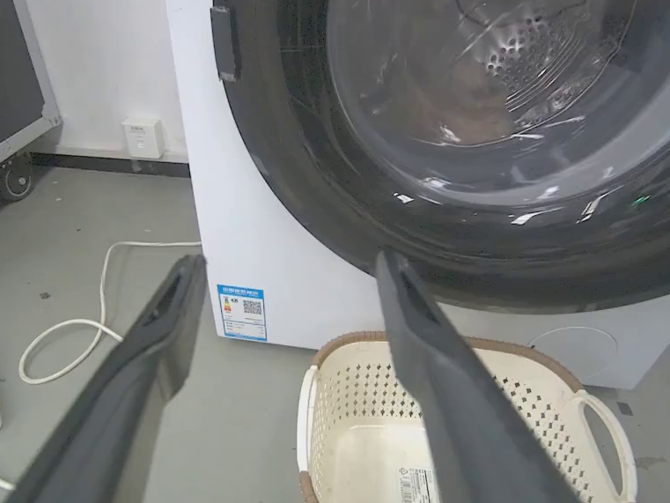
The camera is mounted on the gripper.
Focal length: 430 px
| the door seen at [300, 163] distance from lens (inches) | 18 |
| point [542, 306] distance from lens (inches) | 19 |
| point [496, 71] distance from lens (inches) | 17 |
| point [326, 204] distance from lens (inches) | 18 |
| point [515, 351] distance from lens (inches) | 21 |
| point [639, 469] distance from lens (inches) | 23 |
